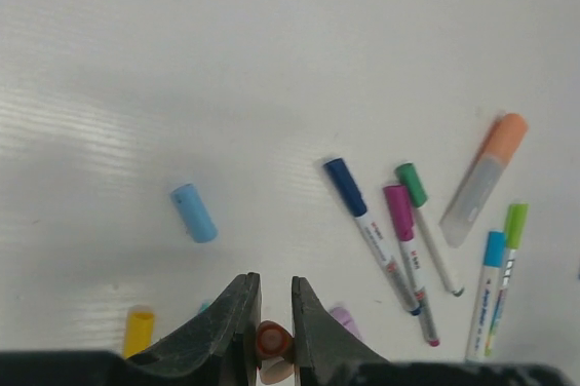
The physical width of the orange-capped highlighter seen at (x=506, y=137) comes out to 0.8 inches.
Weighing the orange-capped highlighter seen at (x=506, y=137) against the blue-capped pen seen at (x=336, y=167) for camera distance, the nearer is the blue-capped pen.
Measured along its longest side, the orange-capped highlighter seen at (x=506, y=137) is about 4.6 inches.
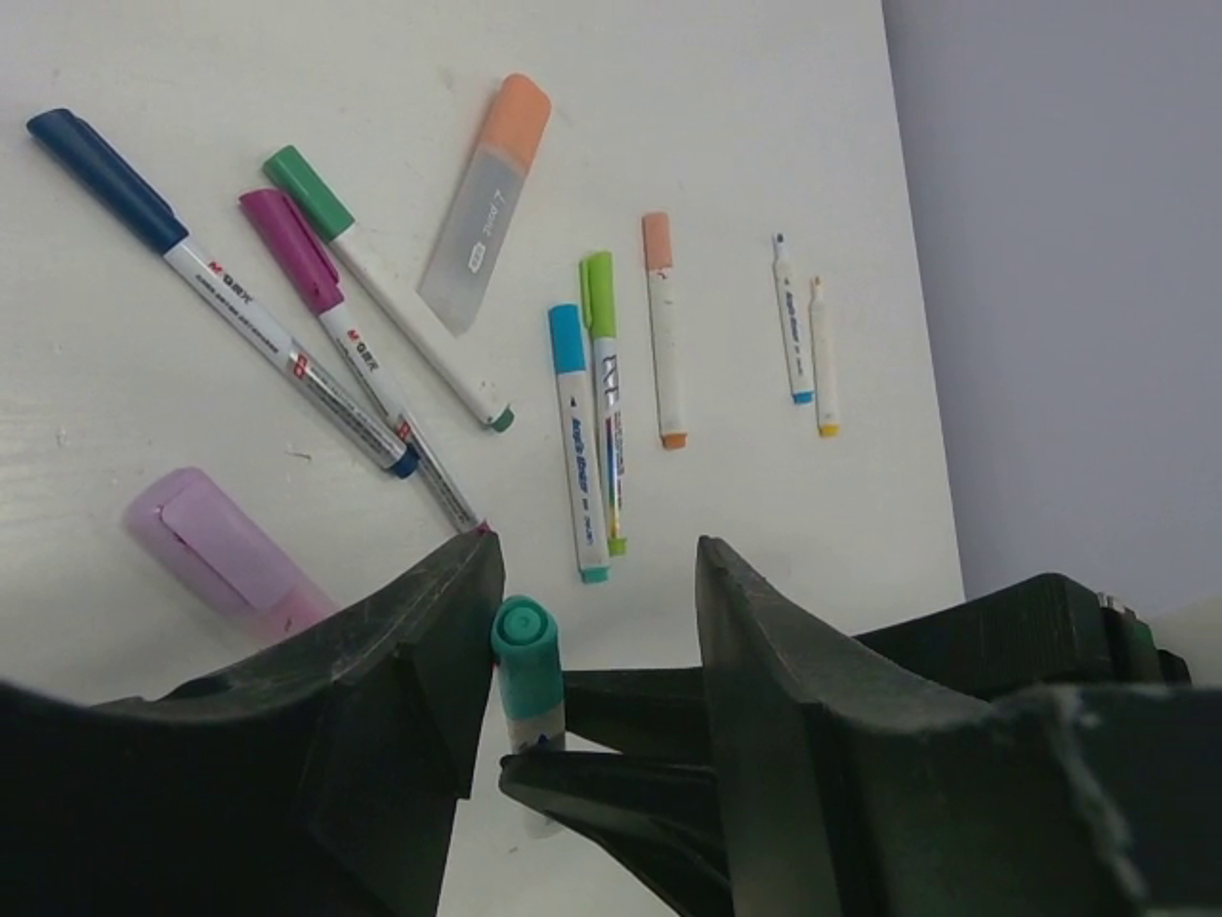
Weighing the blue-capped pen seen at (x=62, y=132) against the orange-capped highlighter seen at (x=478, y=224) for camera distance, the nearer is the blue-capped pen.
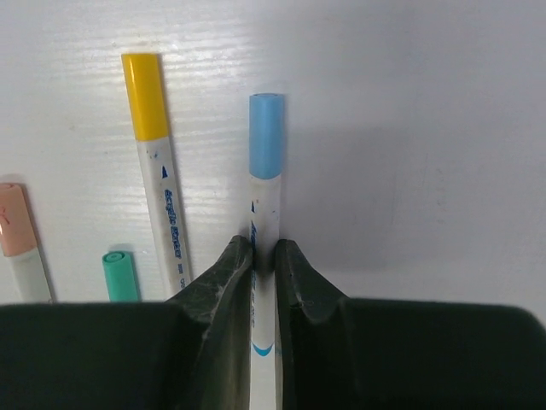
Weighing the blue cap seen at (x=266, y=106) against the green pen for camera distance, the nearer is the blue cap.
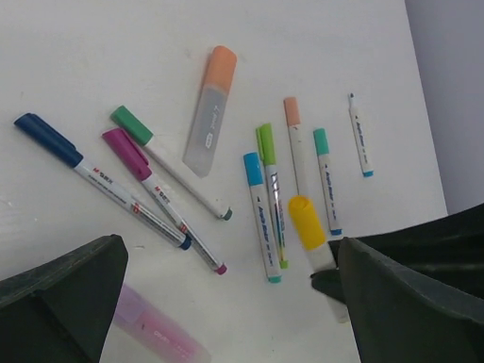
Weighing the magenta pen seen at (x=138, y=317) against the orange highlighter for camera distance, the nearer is the magenta pen.
